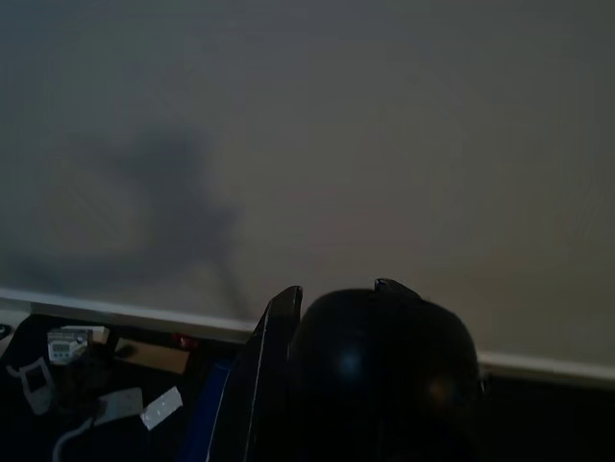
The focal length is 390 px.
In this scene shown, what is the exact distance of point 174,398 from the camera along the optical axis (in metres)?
0.709

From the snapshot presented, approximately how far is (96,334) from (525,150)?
0.776 metres

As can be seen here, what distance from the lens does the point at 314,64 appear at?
0.234 m

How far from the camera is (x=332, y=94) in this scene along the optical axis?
0.250 metres

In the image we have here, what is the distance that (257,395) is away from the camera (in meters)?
0.067

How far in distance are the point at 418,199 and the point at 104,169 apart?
0.936 feet

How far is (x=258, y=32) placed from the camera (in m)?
0.223

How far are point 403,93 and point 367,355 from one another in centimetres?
21.0

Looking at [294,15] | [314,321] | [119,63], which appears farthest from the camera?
[119,63]

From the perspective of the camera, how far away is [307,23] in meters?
0.213

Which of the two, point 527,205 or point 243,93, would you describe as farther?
point 527,205

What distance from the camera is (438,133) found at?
0.856ft

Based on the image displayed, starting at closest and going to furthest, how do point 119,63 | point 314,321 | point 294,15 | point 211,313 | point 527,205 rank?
1. point 314,321
2. point 294,15
3. point 119,63
4. point 527,205
5. point 211,313

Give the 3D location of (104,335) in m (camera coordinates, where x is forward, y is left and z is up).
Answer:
(0.744, 0.387, -0.210)

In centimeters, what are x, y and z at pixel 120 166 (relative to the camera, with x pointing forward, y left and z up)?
(35.3, 16.9, 5.3)

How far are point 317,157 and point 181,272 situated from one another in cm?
31.2

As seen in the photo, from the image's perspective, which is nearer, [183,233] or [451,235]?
[451,235]

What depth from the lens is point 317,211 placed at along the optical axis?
14.09 inches

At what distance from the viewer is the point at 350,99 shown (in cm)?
25.0

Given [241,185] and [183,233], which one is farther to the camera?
[183,233]

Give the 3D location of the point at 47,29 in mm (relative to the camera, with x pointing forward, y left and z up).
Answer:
(246, 163, 124)

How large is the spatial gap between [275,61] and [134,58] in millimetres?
95

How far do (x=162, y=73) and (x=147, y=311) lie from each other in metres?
0.546
